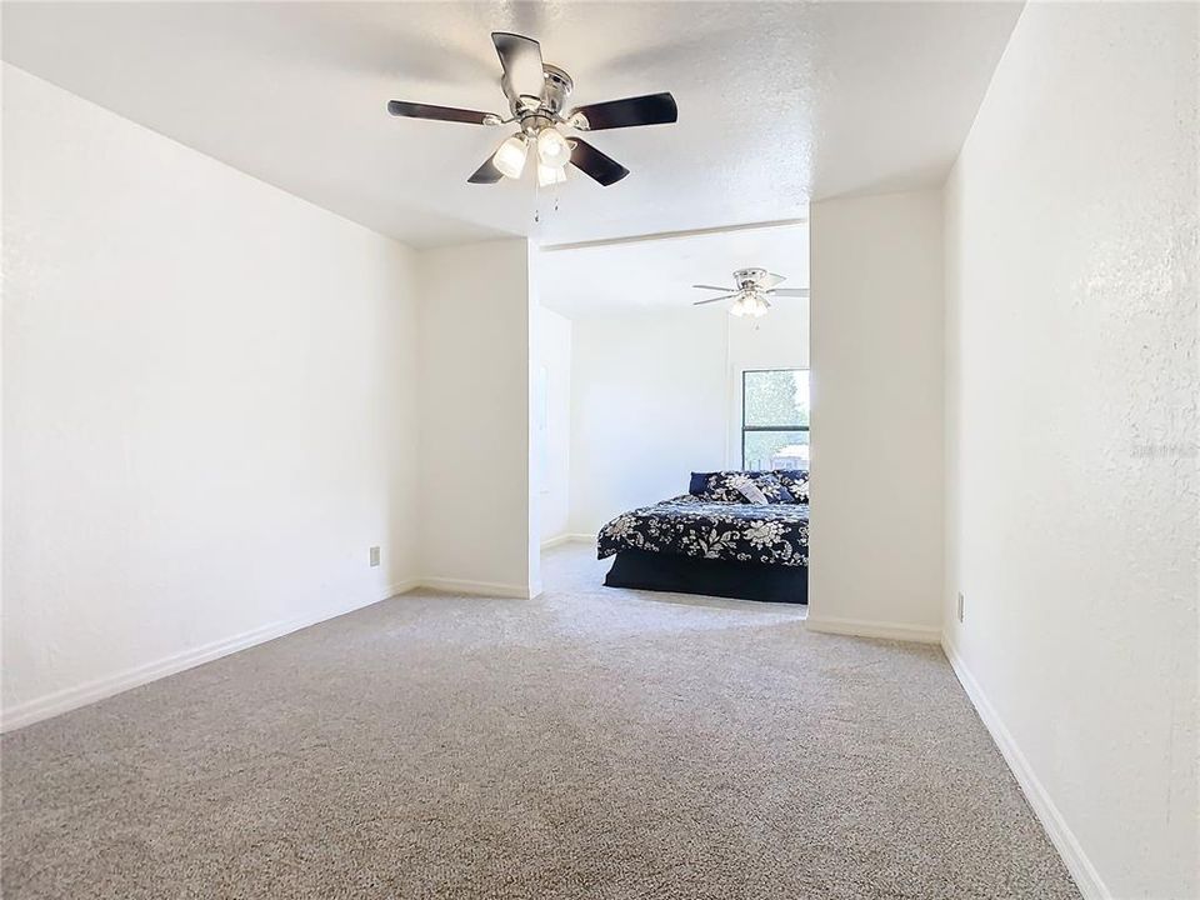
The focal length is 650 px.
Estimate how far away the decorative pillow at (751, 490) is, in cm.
573.4
